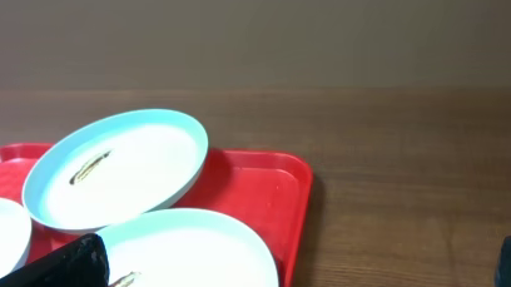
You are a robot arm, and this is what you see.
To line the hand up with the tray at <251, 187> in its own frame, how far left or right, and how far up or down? Left by 5.4cm / down by 17.7cm
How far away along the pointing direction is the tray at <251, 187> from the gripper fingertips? ~27.2cm
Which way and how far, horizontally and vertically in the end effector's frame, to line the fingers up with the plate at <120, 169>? Left by 20.3cm / down by 17.9cm
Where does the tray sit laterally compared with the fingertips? Left by 5.4cm
